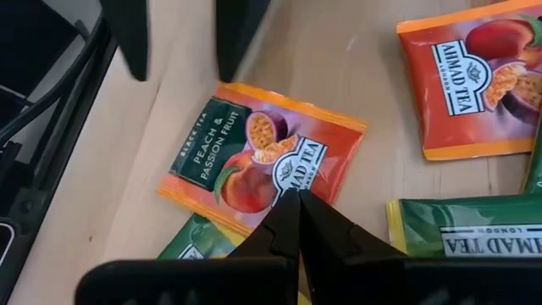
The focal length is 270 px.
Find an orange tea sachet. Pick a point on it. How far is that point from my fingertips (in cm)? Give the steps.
Where the fingertips would meet: pixel (303, 199), depth: about 10.9 cm
Orange tea sachet: pixel (269, 144), depth: about 11.3 cm
Ahead = object depth - fingertip depth = 11.3 - 10.9 = 0.4 cm
Right of the fingertips: about -1.3 cm
Down from the fingertips: about -2.2 cm
Straight-line distance = sqrt(ahead^2 + right^2 + down^2) = sqrt(0.4^2 + (-1.3)^2 + (-2.2)^2) = 2.6 cm
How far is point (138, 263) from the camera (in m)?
0.034
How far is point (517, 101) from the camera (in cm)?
9.4
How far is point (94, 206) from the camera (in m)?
0.123
